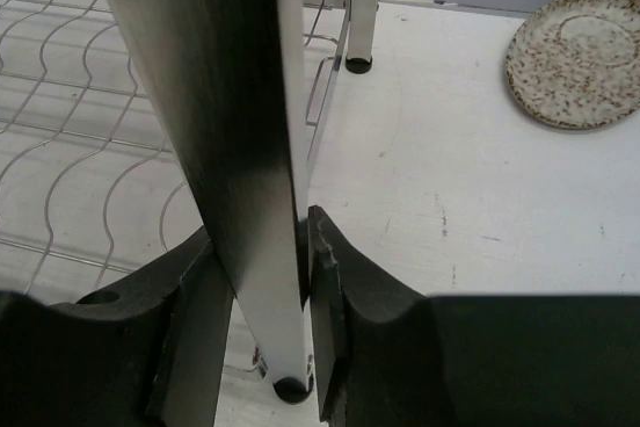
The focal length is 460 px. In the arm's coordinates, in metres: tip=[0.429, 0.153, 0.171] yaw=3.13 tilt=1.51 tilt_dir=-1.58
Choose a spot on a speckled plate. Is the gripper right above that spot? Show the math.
Speckled plate: pixel (586, 55)
Where the gripper would land: (293, 344)
Error right in the picture ~ 0.253 m
Error up in the picture ~ 0.233 m
Picture right, in the arm's axes = (cos(yaw), sin(yaw)) = (cos(3.13), sin(3.13)) = (-1.000, 0.012)
Picture up, in the arm's axes = (-sin(yaw), cos(yaw)) = (-0.012, -1.000)
Move = error right * picture right + error up * picture up = 0.253 * (-1.000, 0.012) + 0.233 * (-0.012, -1.000) = (-0.256, -0.230) m
New position = tip + move = (0.429, 0.153) + (-0.256, -0.230) = (0.173, -0.077) m
Length of the move = sqrt((-0.256)**2 + (-0.230)**2) = 0.344 m
Lined up (within 0.02 m)? 0.344 >= 0.02, so no
